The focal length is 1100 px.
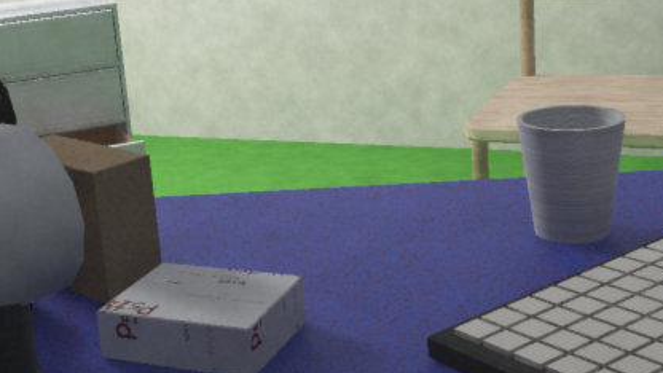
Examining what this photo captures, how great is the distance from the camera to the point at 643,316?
1.838 ft

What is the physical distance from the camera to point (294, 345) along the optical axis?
0.58m

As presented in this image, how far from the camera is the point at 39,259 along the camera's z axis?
1.206 ft

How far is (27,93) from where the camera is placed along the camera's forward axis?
2321 millimetres

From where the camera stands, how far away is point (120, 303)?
1.903 feet

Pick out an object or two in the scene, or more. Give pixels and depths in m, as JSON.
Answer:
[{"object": "cup", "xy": [571, 169], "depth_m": 0.680}, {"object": "box", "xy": [203, 319], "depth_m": 0.555}]
